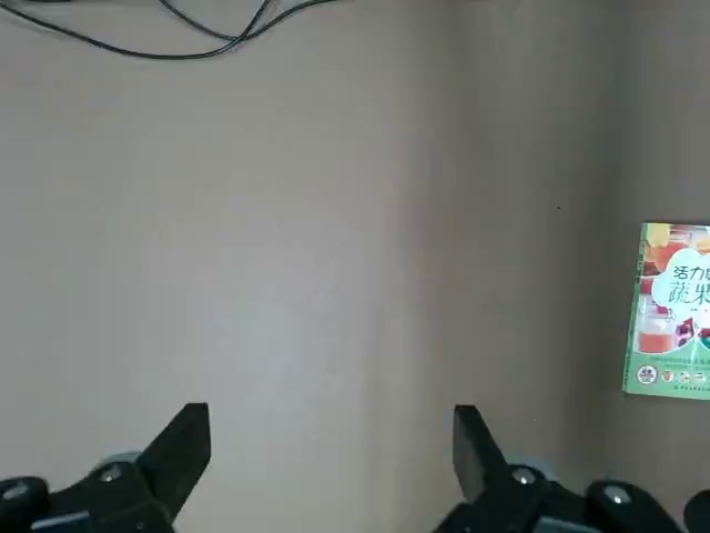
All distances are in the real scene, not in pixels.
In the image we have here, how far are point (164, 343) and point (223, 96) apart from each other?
355 millimetres

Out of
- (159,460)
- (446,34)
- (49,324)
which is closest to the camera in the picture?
(159,460)

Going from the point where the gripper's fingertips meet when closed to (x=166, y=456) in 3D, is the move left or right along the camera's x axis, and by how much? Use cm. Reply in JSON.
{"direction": "left", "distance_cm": 4.1}

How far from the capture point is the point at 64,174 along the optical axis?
59.1 centimetres

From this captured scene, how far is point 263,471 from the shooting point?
0.63 meters

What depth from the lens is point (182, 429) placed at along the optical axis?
0.12m

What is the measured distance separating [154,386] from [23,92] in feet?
1.45

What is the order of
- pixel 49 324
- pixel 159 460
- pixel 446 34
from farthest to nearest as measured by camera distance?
pixel 49 324, pixel 446 34, pixel 159 460

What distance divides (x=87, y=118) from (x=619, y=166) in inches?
28.77

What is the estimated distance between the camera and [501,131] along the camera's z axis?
1.902ft

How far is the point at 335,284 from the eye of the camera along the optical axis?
0.60 m

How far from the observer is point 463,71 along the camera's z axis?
573 mm

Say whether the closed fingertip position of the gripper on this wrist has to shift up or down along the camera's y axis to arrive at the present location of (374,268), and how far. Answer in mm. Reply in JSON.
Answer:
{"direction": "up", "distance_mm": 57}

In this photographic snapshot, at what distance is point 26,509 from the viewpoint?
0.09 metres

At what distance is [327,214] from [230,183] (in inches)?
5.54

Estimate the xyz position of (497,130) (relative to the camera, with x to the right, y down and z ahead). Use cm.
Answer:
(19.0, -19.2, 58.0)

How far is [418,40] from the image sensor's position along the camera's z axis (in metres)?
0.57

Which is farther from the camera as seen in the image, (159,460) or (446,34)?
(446,34)

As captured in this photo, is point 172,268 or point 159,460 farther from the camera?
point 172,268

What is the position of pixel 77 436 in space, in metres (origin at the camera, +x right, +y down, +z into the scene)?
(-0.412, 0.242, 0.627)

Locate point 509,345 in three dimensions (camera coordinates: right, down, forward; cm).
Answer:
(21.6, 10.4, 60.7)

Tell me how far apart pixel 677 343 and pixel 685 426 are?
0.425ft

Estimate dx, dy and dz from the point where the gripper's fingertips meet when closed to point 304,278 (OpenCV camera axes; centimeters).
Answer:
(-6.5, -4.3, 44.5)

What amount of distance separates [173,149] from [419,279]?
1.256ft

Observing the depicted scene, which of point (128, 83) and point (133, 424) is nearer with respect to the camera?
point (128, 83)

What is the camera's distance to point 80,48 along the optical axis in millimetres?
576

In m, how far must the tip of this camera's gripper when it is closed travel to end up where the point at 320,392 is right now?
0.48
